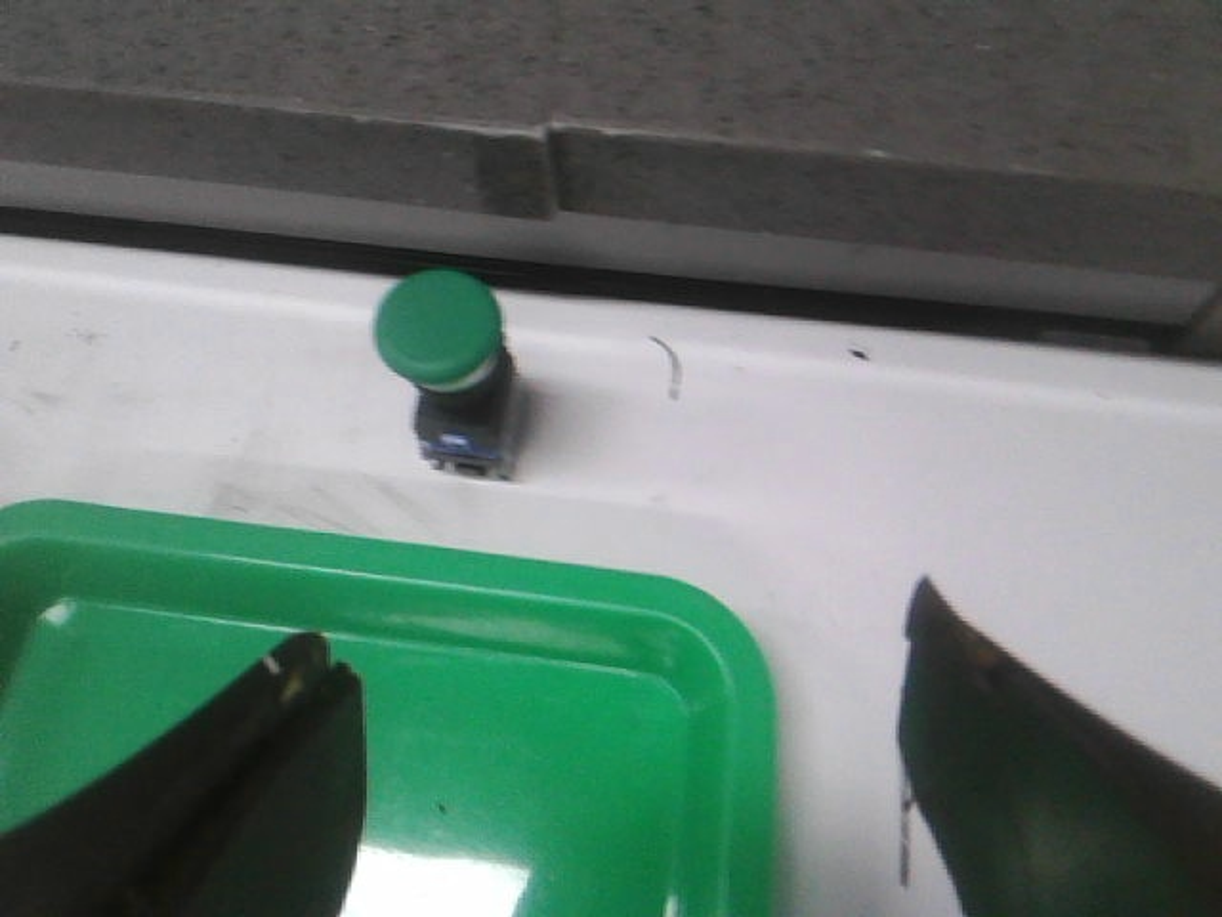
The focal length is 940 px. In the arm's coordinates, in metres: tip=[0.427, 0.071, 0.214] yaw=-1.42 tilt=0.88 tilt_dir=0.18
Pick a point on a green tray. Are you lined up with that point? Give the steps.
Green tray: pixel (575, 721)
Spot straight below the gripper: (655, 857)
Error right in the picture ≈ -0.023 m
Error up in the picture ≈ 0.038 m
Picture right, in the arm's axes = (cos(yaw), sin(yaw)) = (cos(-1.42), sin(-1.42)) = (0.150, -0.989)
Picture up, in the arm's axes = (-sin(yaw), cos(yaw)) = (0.989, 0.150)
Move = error right * picture right + error up * picture up = -0.023 * (0.150, -0.989) + 0.038 * (0.989, 0.150) = (0.034, 0.028) m
New position = tip + move = (0.427, 0.071) + (0.034, 0.028) = (0.461, 0.099) m
Distance to move = sqrt(0.034^2 + 0.028^2) = 0.044 m
Lined up (within 0.02 m)? 0.044 >= 0.02, so no
